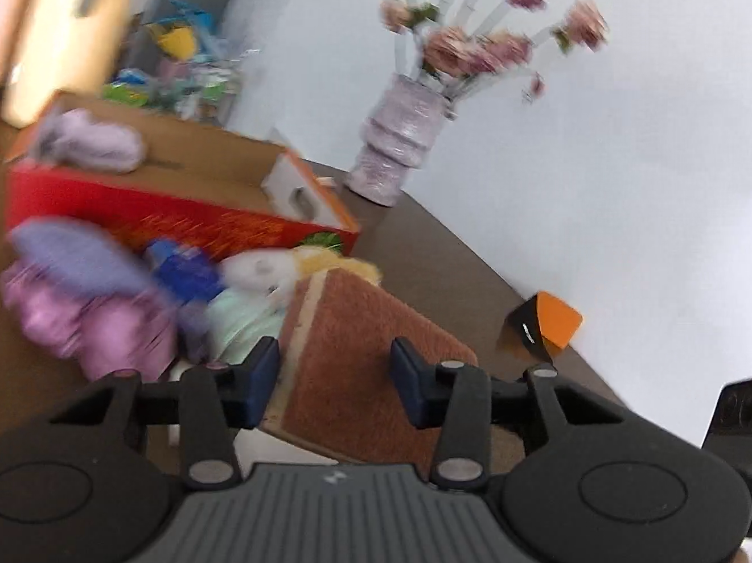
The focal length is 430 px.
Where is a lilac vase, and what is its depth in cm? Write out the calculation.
Location: (401, 130)
Opposite edges: (364, 122), (424, 160)
Span in pixels = √((424 − 364)² + (160 − 122)²) = 71 px
True span ≈ 13.3 cm
Distance from the camera = focal length × true span / span in pixels = 430 × 13.3 / 71 = 80.5 cm
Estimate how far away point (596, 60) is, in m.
0.656
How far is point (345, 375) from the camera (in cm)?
13.8
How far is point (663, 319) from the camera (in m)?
0.528
